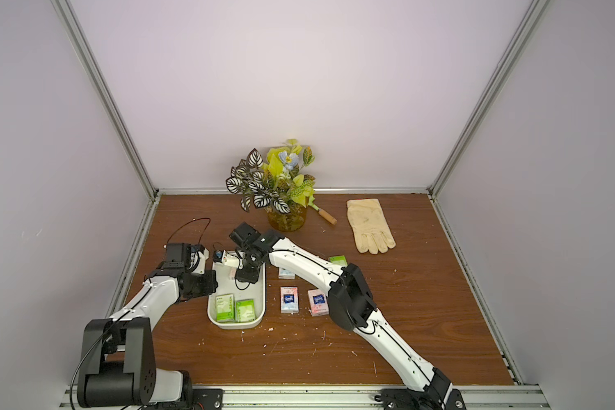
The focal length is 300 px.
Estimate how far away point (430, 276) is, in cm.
99.0
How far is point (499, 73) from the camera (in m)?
0.871
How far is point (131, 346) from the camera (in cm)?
44.2
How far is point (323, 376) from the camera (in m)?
0.798
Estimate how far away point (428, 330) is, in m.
0.873
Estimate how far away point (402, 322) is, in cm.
88.5
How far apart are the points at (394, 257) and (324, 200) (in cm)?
34.5
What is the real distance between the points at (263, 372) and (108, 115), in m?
0.920
